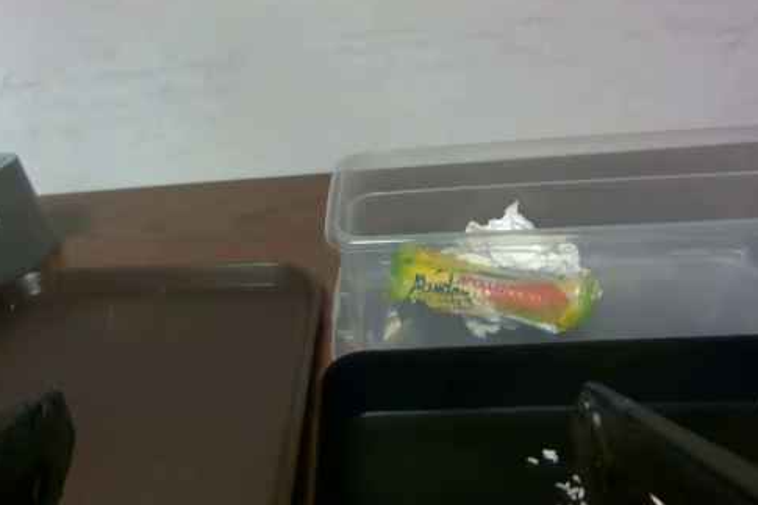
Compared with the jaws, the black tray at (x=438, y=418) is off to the right.
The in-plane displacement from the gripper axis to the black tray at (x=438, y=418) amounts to 72mm to the right and 137mm down.
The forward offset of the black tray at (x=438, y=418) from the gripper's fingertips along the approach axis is 150mm.
